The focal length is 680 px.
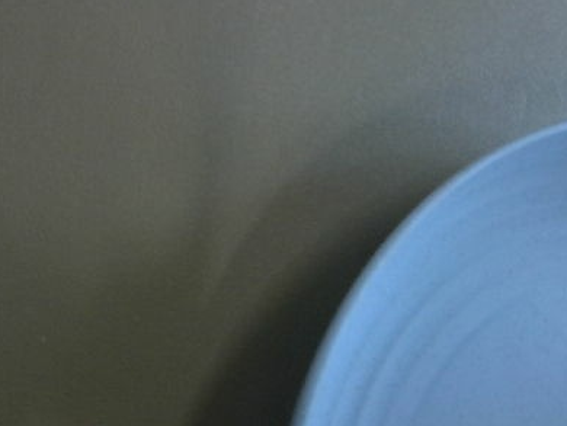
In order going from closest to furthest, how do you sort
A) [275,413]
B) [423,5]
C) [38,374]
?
[38,374] < [275,413] < [423,5]

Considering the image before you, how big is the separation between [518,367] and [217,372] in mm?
91

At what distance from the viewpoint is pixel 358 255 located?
186 mm

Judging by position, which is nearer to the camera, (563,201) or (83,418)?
(83,418)

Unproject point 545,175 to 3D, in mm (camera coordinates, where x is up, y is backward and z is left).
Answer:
(10, -195, -73)

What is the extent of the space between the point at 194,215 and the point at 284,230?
0.025m

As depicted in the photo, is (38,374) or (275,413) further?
(275,413)

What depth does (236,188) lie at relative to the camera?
17.2cm

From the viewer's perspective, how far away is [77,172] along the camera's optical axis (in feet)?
0.515

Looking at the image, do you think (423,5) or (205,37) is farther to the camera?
(423,5)

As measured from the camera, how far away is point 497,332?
0.199 m

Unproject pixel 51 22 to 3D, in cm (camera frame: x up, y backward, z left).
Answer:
(4.5, -15.5, 5.4)

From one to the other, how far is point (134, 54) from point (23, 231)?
5.0 cm

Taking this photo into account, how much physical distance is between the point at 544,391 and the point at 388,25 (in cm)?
11.6

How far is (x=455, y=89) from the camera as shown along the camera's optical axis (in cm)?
19.9

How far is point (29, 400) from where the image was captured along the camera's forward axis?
0.496ft

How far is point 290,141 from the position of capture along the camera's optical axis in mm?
178

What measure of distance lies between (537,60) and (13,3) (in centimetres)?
15.0

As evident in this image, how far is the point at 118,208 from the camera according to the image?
0.526 feet

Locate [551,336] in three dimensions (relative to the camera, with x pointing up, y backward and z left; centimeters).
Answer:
(-3.7, -20.7, -7.9)

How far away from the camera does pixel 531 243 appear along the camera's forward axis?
0.200 metres

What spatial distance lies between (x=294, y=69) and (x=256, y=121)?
0.058 feet

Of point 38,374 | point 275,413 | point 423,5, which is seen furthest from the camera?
point 423,5
